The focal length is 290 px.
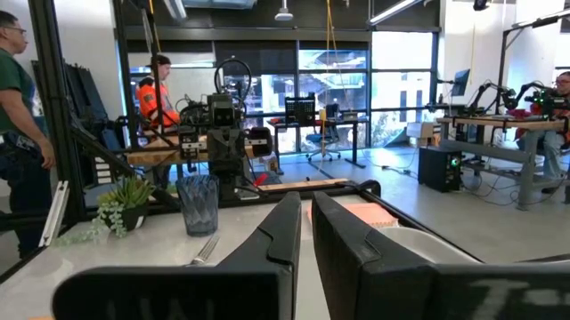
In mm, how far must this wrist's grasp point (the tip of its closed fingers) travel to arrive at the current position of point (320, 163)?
4198

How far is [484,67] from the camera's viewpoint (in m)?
4.322

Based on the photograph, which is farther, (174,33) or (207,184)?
(174,33)

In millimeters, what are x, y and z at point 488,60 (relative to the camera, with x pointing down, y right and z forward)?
(-1482, 3058, 4293)

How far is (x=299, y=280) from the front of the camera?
0.430 m

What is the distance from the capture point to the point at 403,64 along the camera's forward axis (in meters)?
4.730

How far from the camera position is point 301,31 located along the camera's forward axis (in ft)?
14.409

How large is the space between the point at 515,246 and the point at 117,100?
417.0 centimetres

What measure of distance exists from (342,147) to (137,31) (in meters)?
3.233

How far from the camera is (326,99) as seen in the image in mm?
4640

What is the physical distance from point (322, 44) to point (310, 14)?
47.7 centimetres

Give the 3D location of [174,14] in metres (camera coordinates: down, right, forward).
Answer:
(-1.991, -1.504, 3.943)

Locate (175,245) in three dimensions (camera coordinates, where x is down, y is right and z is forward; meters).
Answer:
(0.164, -0.207, 0.550)

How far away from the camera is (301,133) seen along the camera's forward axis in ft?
14.102

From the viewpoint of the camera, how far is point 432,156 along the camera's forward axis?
3148 mm

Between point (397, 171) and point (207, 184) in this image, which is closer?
point (207, 184)

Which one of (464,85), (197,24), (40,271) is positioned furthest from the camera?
(197,24)

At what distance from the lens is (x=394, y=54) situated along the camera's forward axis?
184.46 inches

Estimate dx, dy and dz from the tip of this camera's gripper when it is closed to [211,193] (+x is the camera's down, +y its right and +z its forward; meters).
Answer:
(0.049, -0.156, 0.473)

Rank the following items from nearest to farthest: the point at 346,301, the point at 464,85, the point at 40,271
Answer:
1. the point at 346,301
2. the point at 40,271
3. the point at 464,85

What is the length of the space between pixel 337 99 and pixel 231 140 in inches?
169.51

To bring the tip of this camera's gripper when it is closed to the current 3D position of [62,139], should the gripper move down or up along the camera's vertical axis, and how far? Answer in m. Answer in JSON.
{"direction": "up", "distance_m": 0.064}

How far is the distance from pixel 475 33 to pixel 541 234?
11.157ft

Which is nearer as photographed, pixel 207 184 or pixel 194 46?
pixel 207 184

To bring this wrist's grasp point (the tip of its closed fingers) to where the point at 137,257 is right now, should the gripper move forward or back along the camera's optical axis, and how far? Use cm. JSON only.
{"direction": "forward", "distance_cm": 40.2}

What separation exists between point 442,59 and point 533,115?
88.14 inches

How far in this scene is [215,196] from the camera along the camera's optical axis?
0.595 m
